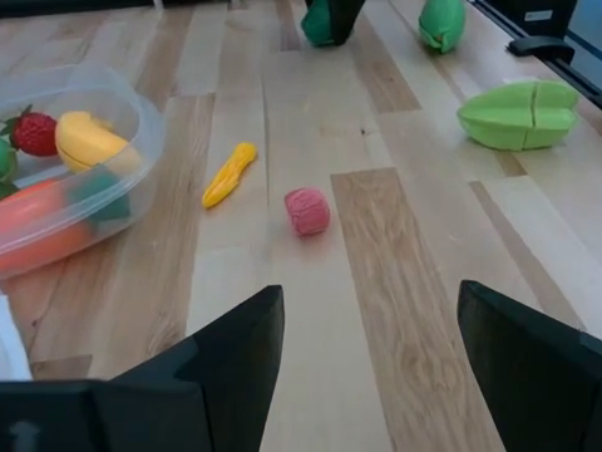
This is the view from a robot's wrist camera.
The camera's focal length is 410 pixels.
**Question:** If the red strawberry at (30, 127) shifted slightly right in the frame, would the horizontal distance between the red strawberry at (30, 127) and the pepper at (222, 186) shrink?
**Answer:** Yes

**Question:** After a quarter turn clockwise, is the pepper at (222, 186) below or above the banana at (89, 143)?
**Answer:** Below

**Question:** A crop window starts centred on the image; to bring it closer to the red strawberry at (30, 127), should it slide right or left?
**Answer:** Left

